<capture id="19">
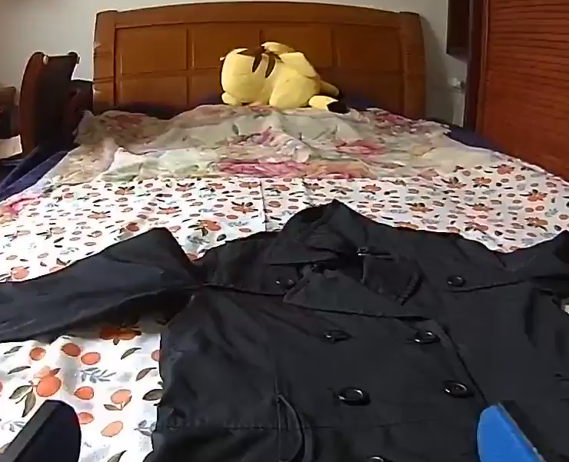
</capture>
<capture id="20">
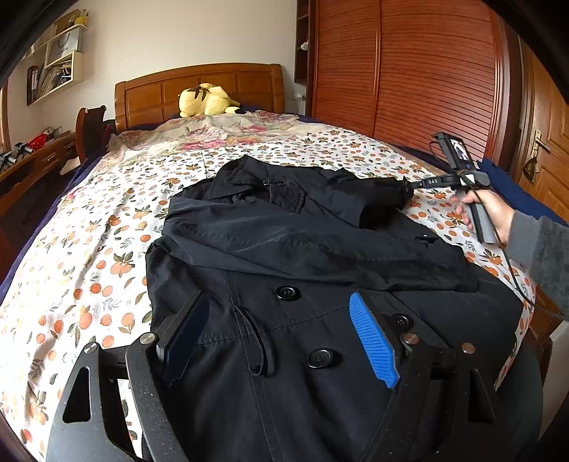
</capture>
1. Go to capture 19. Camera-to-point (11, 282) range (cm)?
About 54.3 cm.
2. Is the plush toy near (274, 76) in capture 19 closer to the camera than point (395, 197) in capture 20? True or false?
False.
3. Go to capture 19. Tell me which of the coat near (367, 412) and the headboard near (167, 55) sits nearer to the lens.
The coat.
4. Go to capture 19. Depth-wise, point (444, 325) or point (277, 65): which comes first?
Point (444, 325).
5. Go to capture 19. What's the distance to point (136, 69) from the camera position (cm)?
About 185.5 cm.
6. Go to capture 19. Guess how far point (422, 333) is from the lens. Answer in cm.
About 46.2 cm.
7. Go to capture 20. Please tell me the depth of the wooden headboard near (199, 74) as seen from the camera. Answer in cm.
About 129.4 cm.
